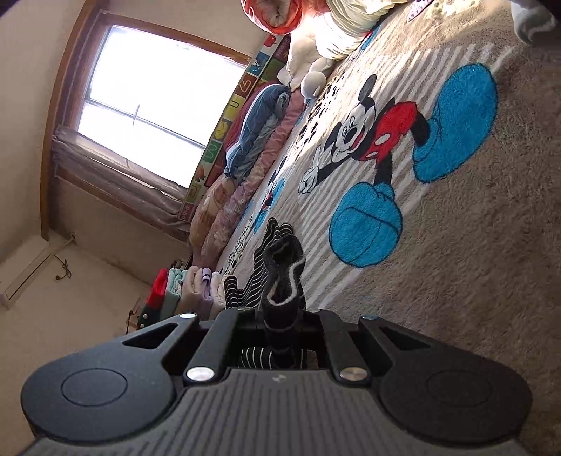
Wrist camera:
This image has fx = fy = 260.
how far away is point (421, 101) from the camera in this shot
The camera is 0.19 m from point (421, 101).
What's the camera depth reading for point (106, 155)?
About 1.68 m from the camera.
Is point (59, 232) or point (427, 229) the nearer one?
Point (427, 229), I think.
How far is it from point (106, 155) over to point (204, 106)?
Estimated: 0.90 m.
